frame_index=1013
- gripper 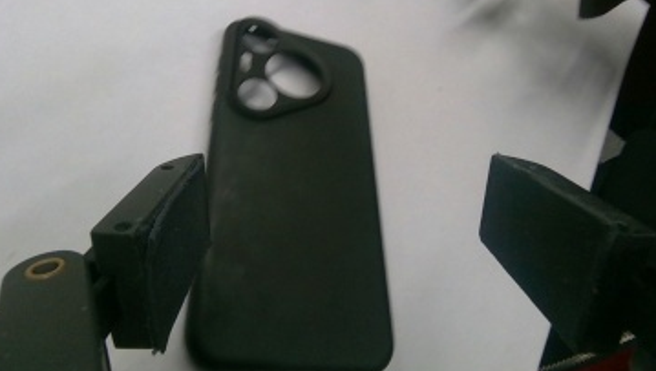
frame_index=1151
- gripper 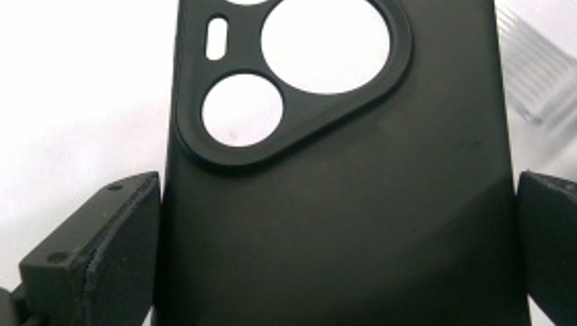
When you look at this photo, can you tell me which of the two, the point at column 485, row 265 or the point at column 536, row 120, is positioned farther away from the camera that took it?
The point at column 536, row 120.
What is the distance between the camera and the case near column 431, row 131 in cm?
Approx. 9.5 cm.
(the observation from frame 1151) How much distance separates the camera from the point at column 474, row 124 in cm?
Approx. 9.5 cm.
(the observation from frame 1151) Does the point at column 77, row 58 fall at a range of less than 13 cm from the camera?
No.
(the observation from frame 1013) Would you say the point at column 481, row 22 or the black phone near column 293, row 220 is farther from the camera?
The point at column 481, row 22.
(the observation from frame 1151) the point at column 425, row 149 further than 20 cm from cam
No.
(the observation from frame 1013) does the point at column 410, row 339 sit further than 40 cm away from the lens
No.
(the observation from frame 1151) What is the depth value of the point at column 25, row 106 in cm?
Approx. 20.1 cm.
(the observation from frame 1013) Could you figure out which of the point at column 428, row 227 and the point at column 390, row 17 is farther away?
The point at column 390, row 17.
